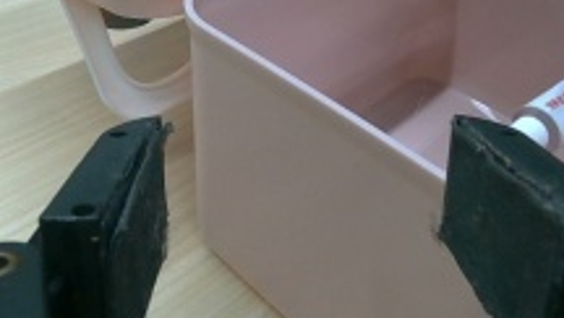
The range from the camera to pixel <113, 199> is 74 mm.
Looking through the camera, pixel <359, 89> is about 325 mm away.
As the crow flies, pixel <113, 199> to pixel <562, 306> is 60 mm.
From the lens, pixel <377, 162> is about 154 mm away.
The distance between the lens and pixel <71, 136> is 318 mm.
The depth at pixel <14, 233> is 268 mm.
